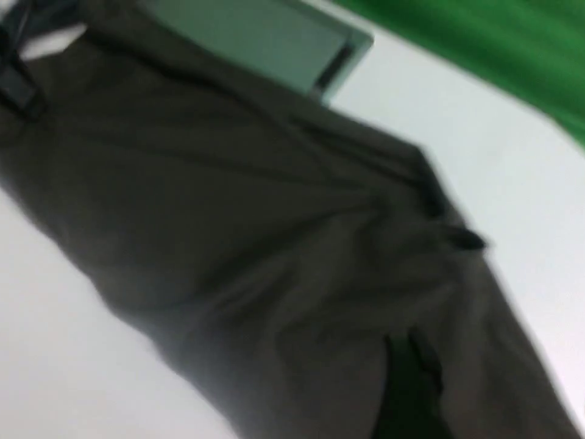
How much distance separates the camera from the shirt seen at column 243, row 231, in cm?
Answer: 41 cm or so.
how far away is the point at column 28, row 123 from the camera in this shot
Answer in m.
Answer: Depth: 0.46 m.
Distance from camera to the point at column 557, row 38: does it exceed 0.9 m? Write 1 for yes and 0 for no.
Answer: 0
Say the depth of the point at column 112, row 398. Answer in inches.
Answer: Approximately 16 in.
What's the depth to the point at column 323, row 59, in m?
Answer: Depth: 0.51 m.
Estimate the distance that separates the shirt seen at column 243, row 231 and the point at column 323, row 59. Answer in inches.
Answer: Around 8 in.
